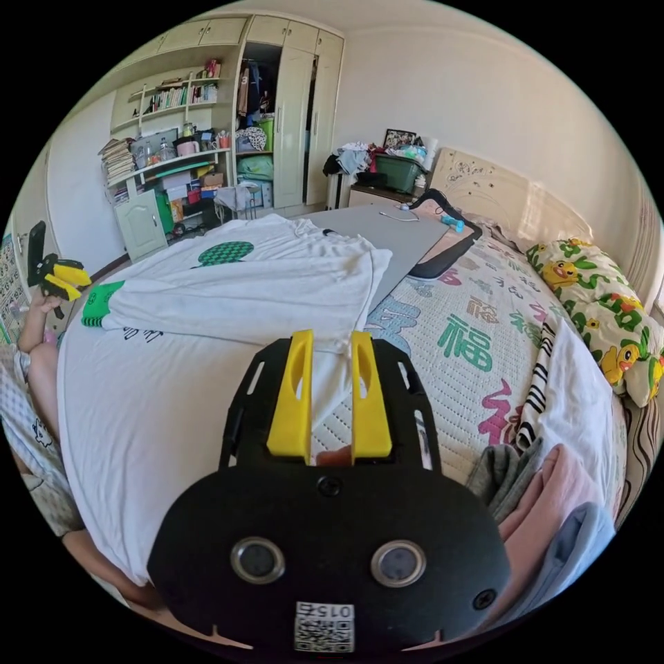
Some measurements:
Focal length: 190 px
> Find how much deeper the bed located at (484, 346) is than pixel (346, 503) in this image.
217 mm
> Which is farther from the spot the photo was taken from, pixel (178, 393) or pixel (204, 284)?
Pixel (204, 284)
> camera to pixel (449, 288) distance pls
366 mm
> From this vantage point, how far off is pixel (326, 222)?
586 mm
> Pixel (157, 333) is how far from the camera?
208 mm
